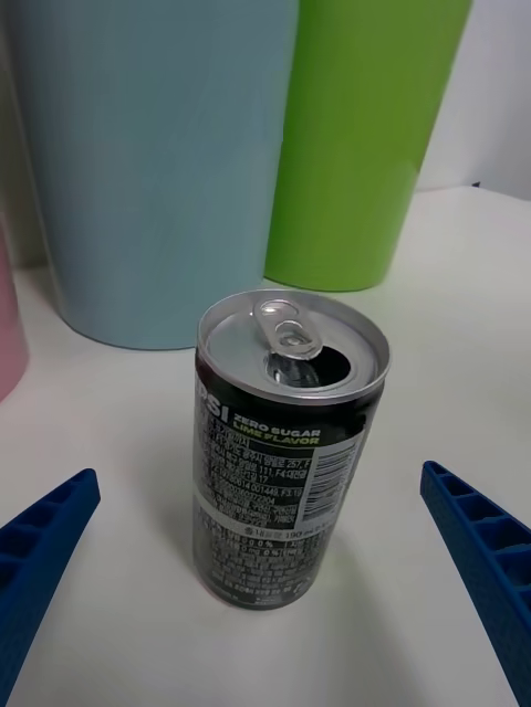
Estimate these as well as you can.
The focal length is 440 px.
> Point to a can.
(290, 442)
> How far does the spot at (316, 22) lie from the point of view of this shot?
10.3 inches
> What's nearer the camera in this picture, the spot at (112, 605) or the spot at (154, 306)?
The spot at (112, 605)
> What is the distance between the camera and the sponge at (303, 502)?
Not in this picture
